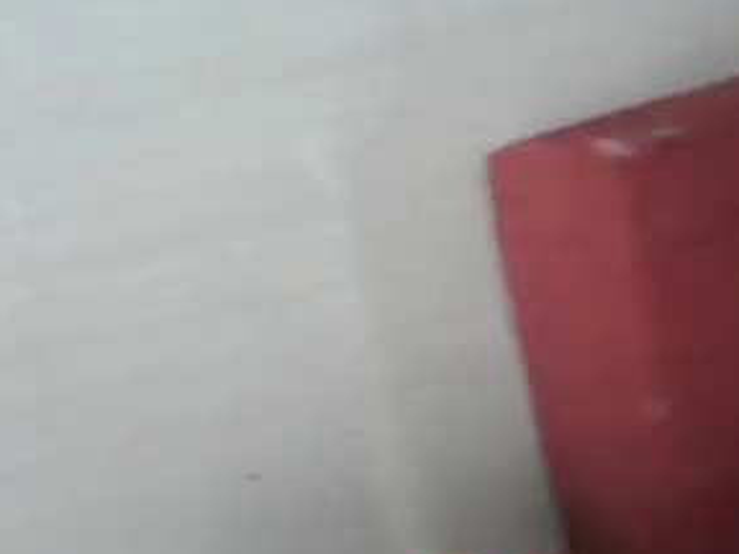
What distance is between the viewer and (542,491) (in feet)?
0.506

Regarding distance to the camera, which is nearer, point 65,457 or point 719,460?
point 719,460

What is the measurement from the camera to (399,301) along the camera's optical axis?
15.0cm

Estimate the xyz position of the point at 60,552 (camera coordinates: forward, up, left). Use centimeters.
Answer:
(14.6, -3.1, 3.5)

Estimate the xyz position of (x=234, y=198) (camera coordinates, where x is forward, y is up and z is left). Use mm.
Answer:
(146, 9, 15)

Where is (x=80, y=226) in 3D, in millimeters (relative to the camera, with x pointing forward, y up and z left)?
(144, 5, 32)

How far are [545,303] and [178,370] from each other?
43mm

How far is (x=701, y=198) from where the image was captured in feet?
0.340

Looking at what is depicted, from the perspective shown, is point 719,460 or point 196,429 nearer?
point 719,460

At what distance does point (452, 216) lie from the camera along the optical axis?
15.0 centimetres

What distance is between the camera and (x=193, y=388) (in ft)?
0.483

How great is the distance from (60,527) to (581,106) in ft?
0.255

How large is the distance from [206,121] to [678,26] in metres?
0.057

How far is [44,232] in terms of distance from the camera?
0.144 meters

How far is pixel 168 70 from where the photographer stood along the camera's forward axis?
14.4 centimetres

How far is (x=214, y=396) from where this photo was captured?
0.148 metres

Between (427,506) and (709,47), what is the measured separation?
0.066 meters

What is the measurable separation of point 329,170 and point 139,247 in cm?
2.3

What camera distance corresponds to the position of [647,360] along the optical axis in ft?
0.346

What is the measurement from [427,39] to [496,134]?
0.54 inches
